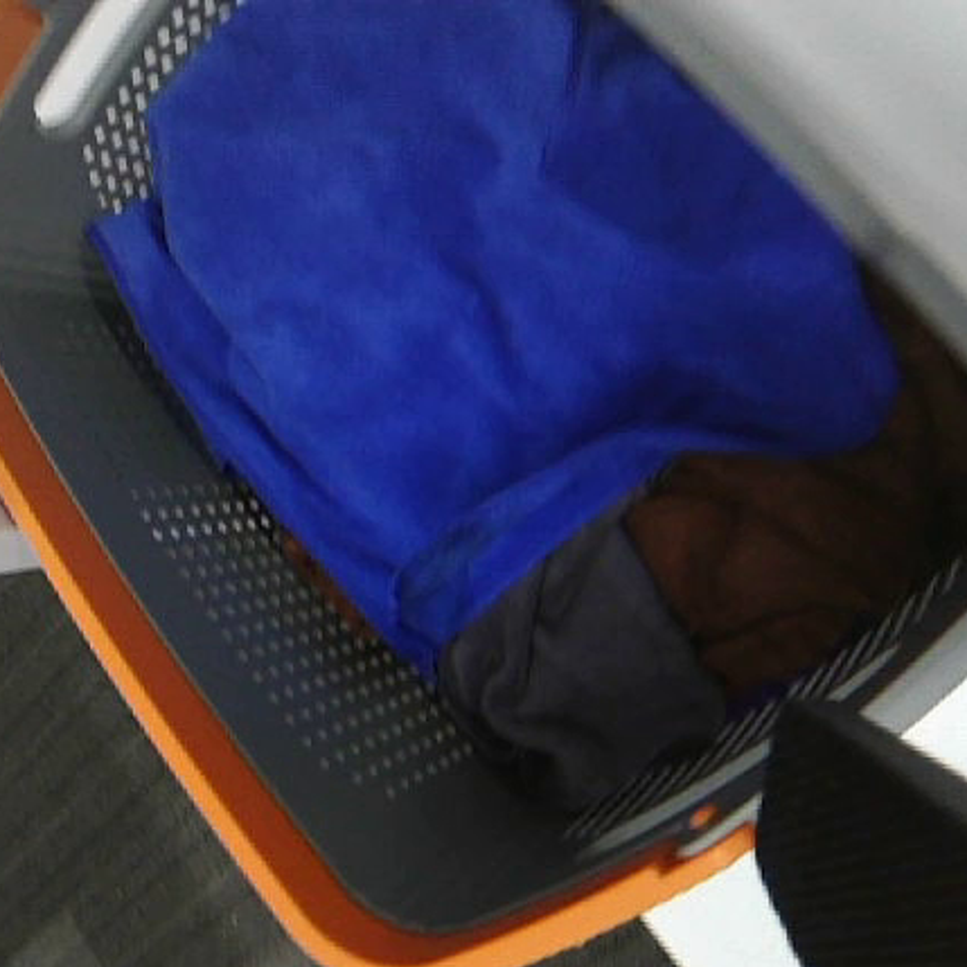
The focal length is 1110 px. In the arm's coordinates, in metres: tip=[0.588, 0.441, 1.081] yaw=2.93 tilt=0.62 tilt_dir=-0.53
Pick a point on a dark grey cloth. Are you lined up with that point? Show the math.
Dark grey cloth: at (578, 679)
Going straight down, the gripper lands at: (829, 458)
Gap right in the image: about -0.068 m
Gap up in the image: about -0.082 m
Image right, in the arm's axes = (cos(yaw), sin(yaw)) = (cos(2.93), sin(2.93)) = (-0.978, 0.210)
Image up, in the arm's axes = (-sin(yaw), cos(yaw)) = (-0.210, -0.978)
Move = gap right * image right + gap up * image up = -0.068 * (-0.978, 0.210) + (-0.082) * (-0.210, -0.978) = (0.084, 0.066) m
Target = tip + move = (0.588, 0.441) + (0.084, 0.066) = (0.672, 0.507) m
Distance to move = sqrt(0.084^2 + 0.066^2) = 0.107 m
Lined up (within 0.02 m)? 0.107 >= 0.02, so no
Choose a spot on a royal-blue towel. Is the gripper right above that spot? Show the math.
Royal-blue towel: at (485, 296)
Going straight down, the gripper lands at: (829, 458)
Gap right in the image: about -0.114 m
Gap up in the image: about 0.052 m
Image right, in the arm's axes = (cos(yaw), sin(yaw)) = (cos(2.93), sin(2.93)) = (-0.978, 0.210)
Image up, in the arm's axes = (-sin(yaw), cos(yaw)) = (-0.210, -0.978)
Move = gap right * image right + gap up * image up = -0.114 * (-0.978, 0.210) + 0.052 * (-0.210, -0.978) = (0.101, -0.075) m
Target = tip + move = (0.588, 0.441) + (0.101, -0.075) = (0.689, 0.366) m
Distance to move = sqrt(0.101^2 + (-0.075)^2) = 0.126 m
Lined up (within 0.02 m)? 0.126 >= 0.02, so no
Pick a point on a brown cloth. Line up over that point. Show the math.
Brown cloth: at (803, 539)
Going straight down, the gripper lands at: (829, 458)
Gap right in the image: about -0.004 m
Gap up in the image: about -0.026 m
Image right, in the arm's axes = (cos(yaw), sin(yaw)) = (cos(2.93), sin(2.93)) = (-0.978, 0.210)
Image up, in the arm's axes = (-sin(yaw), cos(yaw)) = (-0.210, -0.978)
Move = gap right * image right + gap up * image up = -0.004 * (-0.978, 0.210) + (-0.026) * (-0.210, -0.978) = (0.009, 0.025) m
Target = tip + move = (0.588, 0.441) + (0.009, 0.025) = (0.597, 0.466) m
Distance to move = sqrt(0.009^2 + 0.025^2) = 0.027 m
Already lined up (within 0.02 m)? 0.027 >= 0.02, so no
